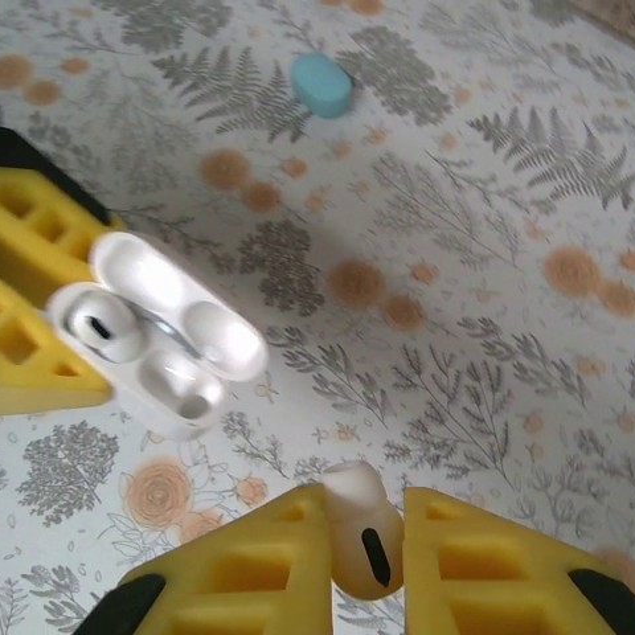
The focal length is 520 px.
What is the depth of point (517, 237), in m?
0.418
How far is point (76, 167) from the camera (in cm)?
41.1
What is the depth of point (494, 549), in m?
0.070
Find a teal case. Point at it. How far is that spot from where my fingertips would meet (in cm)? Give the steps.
Where the fingertips would meet: pixel (364, 513), depth ≈ 9.3 cm
Teal case: pixel (322, 84), depth ≈ 43.3 cm
Forward = object depth − fingertip depth = 43.3 − 9.3 = 34.0 cm
Right of the fingertips ≈ -3.2 cm
Down from the fingertips ≈ -23.2 cm
Total distance = √(forward² + right² + down²) = √(34.0² + (-3.2)² + (-23.2)²) = 41.3 cm
